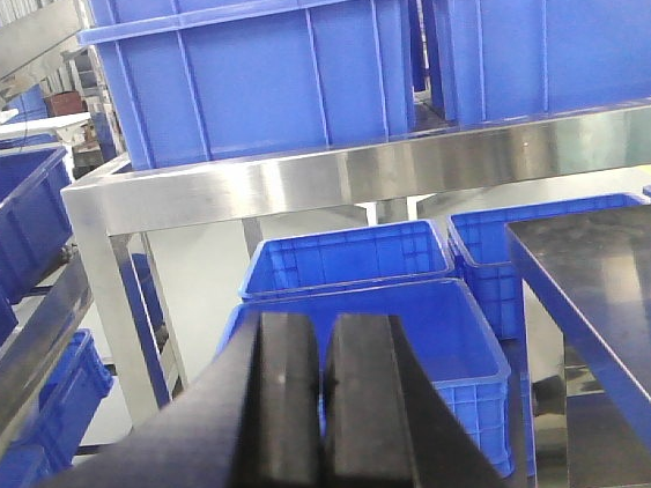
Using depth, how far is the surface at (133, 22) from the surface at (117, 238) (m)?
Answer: around 0.231 m
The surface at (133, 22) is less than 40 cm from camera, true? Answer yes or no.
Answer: no
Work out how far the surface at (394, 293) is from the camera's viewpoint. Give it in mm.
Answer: around 1049 mm
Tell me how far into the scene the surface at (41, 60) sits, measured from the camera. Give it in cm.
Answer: around 100.8 cm
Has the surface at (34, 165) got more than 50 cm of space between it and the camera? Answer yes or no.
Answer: yes
